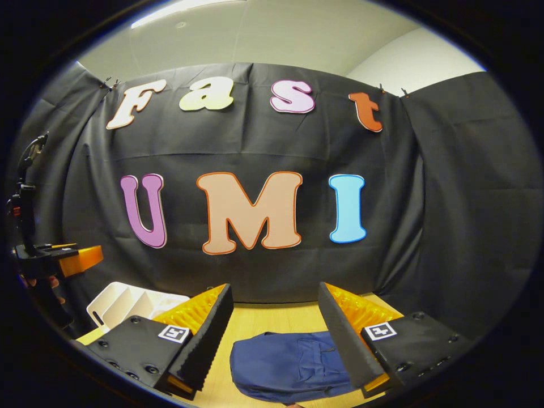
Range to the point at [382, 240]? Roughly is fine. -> About 64 centimetres.
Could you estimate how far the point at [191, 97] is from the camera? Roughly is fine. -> That's 57 centimetres.
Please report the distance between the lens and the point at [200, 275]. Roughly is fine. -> Depth: 56 centimetres.
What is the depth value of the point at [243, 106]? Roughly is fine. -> That's 59 centimetres.
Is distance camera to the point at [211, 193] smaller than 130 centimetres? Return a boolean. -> True
